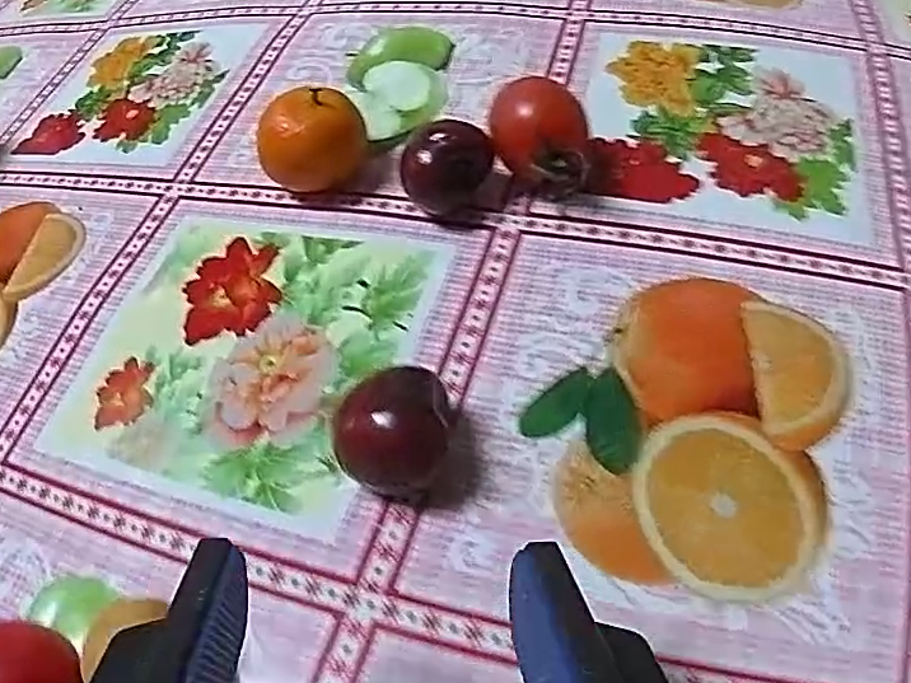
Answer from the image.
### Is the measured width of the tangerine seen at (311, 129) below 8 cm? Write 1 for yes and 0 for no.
1

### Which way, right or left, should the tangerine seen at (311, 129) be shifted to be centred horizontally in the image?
right

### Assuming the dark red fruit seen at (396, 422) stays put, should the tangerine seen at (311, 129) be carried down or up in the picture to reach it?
down

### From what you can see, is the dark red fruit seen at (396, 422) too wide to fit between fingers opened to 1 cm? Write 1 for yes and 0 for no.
1

